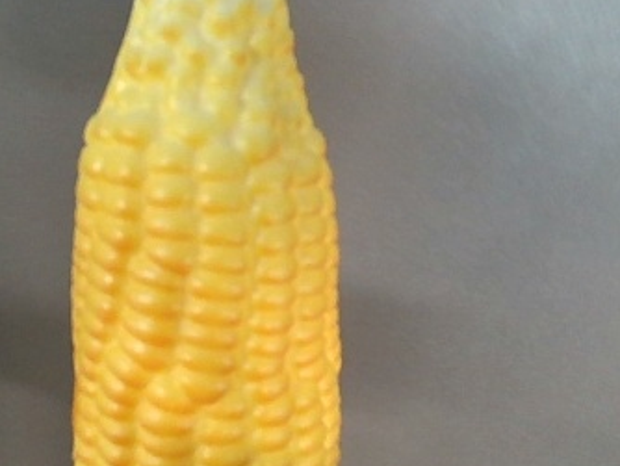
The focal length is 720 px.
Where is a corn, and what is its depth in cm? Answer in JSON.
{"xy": [205, 273], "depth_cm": 10.2}
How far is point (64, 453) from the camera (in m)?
0.239
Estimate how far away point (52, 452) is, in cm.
24.0
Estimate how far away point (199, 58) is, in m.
0.100
